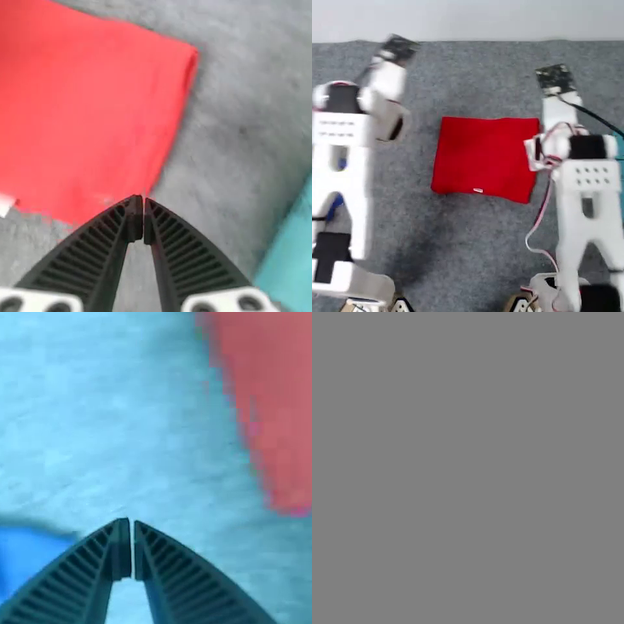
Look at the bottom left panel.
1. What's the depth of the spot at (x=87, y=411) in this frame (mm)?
259 mm
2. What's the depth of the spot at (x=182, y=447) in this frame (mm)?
255 mm
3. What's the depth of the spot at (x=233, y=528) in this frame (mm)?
256 mm
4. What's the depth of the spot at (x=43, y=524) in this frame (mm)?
268 mm
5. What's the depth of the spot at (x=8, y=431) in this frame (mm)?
265 mm
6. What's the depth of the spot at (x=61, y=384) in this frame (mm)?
259 mm
